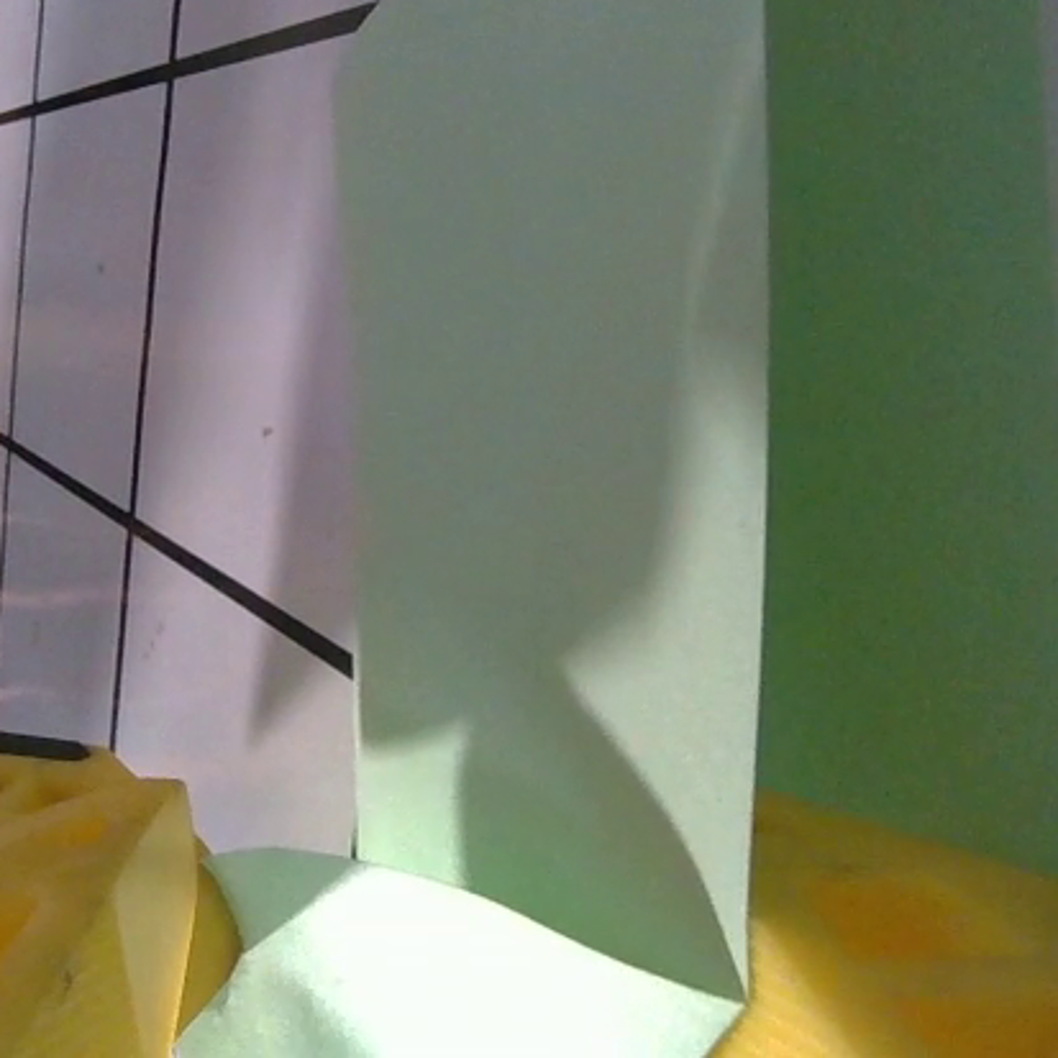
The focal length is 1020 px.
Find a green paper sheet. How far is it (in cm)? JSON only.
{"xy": [918, 654], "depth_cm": 8.7}
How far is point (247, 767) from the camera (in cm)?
18.5
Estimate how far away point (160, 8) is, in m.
0.222
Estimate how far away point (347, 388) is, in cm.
16.0
